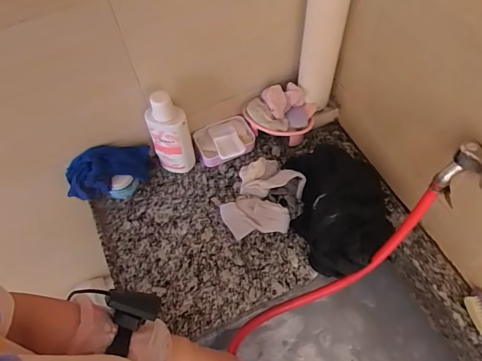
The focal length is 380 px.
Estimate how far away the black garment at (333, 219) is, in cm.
76.3
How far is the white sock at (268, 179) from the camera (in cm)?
81.4
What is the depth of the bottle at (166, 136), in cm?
77.8
